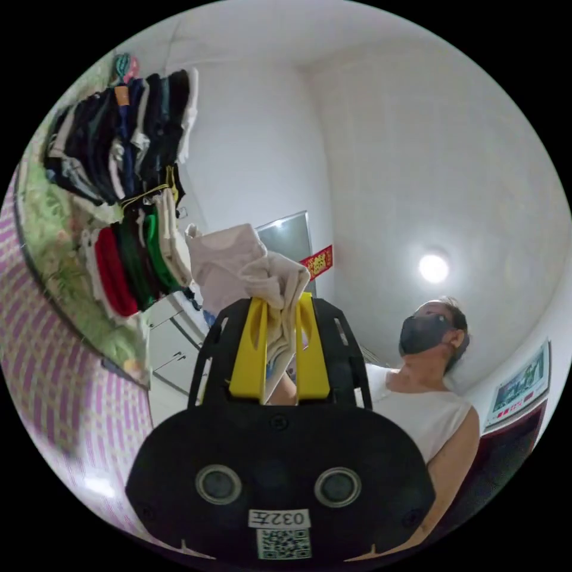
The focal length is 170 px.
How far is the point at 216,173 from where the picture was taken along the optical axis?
1.171m

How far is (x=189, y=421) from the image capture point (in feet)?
0.139

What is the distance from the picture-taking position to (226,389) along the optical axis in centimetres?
6.1

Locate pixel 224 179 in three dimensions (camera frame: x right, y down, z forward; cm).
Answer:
(-55.2, -100.3, 123.8)

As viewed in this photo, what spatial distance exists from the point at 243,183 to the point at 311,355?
1695 millimetres

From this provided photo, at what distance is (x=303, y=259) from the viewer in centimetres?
225.8

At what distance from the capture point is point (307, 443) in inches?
1.58

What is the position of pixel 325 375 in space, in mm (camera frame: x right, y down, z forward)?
(17, 36, 67)

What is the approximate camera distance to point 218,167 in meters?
1.156

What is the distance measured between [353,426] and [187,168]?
167.0 cm

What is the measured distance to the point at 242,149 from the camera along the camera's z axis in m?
1.171

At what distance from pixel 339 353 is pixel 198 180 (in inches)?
63.96

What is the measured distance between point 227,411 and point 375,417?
0.172 ft

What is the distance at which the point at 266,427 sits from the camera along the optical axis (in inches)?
1.74

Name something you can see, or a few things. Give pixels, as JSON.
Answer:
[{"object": "green floral cloth", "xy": [57, 262]}, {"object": "pink-and-yellow woven mat", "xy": [42, 381]}, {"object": "white long-sleeve garment", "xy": [250, 268]}, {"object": "small red wall hanging", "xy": [317, 261]}, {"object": "mirror panel", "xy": [289, 239]}, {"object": "round ceiling light", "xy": [433, 268]}]
